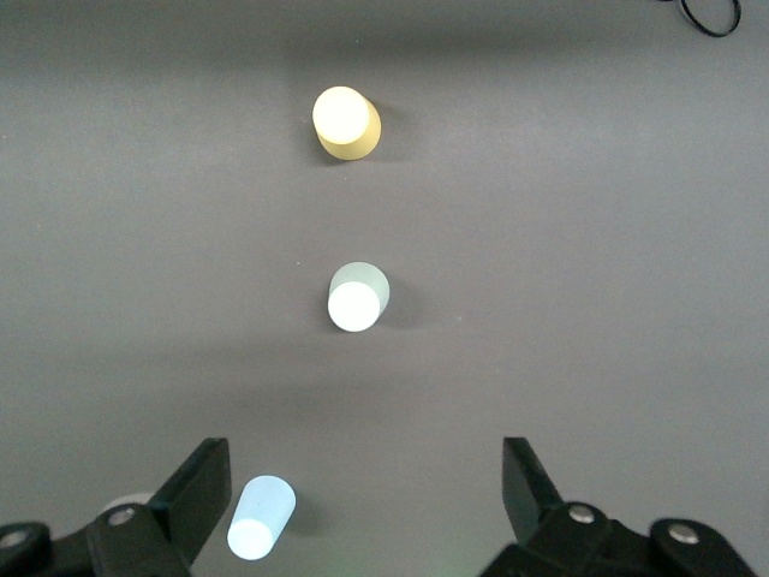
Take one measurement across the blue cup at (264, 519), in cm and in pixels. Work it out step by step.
Real span ≈ 6.5 cm
Endpoints: (237, 506), (282, 529)
Apparent span = √((282 − 237)² + (529 − 506)²) = 51 px
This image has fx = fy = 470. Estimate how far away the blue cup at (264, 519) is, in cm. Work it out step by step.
Distance = focal length × real span ÷ apparent span = 470 × 6.5 ÷ 51 = 59.9 cm
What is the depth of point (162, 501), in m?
0.12
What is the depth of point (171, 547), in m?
0.09
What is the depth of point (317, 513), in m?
0.66
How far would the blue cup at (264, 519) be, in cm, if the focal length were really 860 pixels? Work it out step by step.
Distance = focal length × real span ÷ apparent span = 860 × 6.5 ÷ 51 = 109.6 cm
